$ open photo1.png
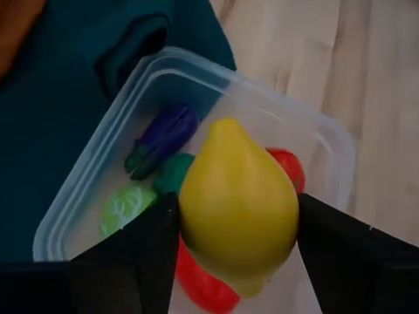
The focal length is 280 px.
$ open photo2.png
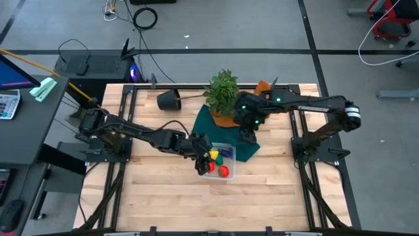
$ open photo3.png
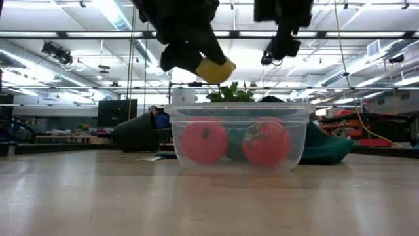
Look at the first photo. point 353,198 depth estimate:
27 cm
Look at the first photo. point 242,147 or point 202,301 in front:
point 242,147
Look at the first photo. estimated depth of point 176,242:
9 cm
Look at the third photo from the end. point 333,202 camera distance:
20 cm
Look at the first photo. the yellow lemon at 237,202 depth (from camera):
9 cm
